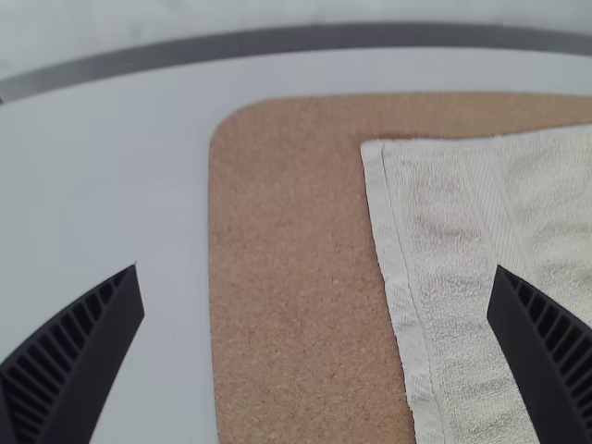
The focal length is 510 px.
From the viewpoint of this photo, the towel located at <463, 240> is 27 cm away.
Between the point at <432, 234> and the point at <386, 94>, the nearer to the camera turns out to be the point at <432, 234>.
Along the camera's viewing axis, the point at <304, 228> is 28 cm out.
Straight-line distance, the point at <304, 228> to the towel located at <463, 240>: 9 cm.
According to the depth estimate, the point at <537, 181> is 29 cm from the camera.
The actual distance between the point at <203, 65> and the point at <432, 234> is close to 20 cm.
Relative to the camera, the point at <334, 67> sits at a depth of 33 cm.
